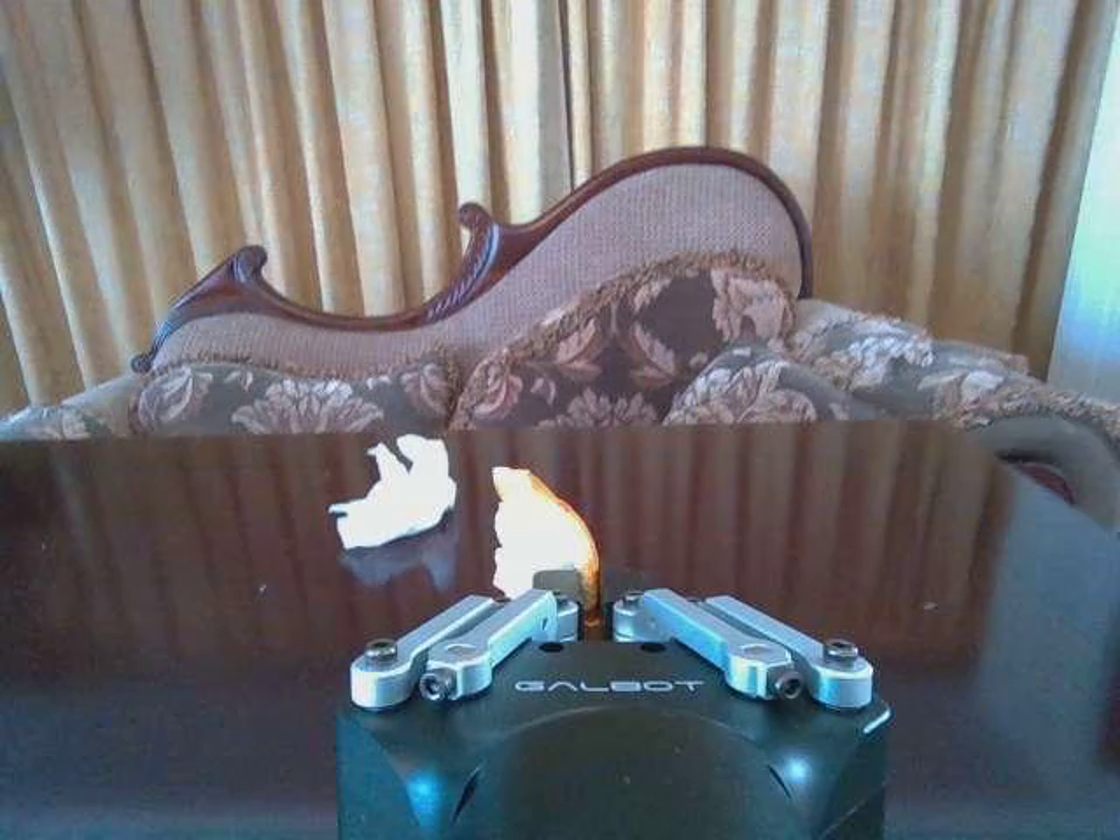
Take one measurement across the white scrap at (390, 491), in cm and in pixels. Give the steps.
True span ≈ 7.1 cm
Edge pixels: (329, 512), (449, 472)
Apparent span = √((449 − 329)² + (512 − 472)²) = 126 px
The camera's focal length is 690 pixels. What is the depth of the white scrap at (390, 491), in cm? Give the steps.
Distance = focal length × true span ÷ apparent span = 690 × 7.1 ÷ 126 = 38.9 cm
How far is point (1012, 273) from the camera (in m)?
2.168
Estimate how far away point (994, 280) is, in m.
2.191
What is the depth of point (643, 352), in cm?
141.4
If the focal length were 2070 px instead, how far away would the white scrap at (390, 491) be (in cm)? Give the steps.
Distance = focal length × true span ÷ apparent span = 2070 × 7.1 ÷ 126 = 116.6 cm
